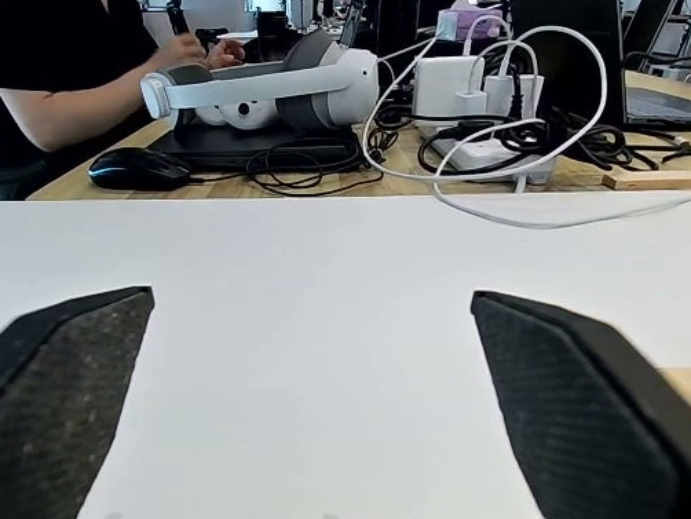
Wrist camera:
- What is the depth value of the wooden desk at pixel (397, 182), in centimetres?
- 46 centimetres
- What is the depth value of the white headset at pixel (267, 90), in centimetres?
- 50 centimetres
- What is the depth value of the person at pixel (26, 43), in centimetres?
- 74 centimetres
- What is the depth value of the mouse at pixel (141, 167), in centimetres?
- 47 centimetres
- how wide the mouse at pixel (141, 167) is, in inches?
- 2 inches
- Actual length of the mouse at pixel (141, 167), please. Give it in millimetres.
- 117 millimetres
